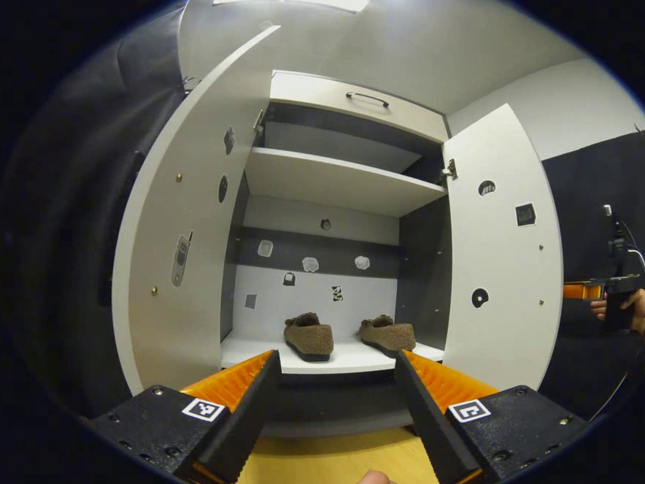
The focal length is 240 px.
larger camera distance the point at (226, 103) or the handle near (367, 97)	handle near (367, 97)
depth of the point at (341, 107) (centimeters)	48.4
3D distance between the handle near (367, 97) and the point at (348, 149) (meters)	0.192
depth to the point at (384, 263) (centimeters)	70.0
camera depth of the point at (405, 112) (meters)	0.536
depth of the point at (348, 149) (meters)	0.646
